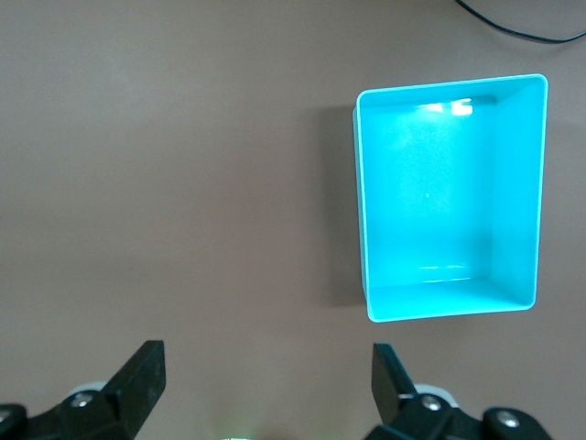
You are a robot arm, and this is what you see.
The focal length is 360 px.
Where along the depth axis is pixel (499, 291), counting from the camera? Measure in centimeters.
Estimated at 55.4cm.

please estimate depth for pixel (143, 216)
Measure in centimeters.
Roughly 58.4cm from the viewpoint.

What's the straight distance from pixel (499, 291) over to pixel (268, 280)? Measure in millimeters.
About 371mm apart.

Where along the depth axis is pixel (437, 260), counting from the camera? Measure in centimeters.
It's 59.6cm away.

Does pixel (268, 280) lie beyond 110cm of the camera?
No

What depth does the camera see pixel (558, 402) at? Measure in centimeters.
Estimated at 64.9cm.

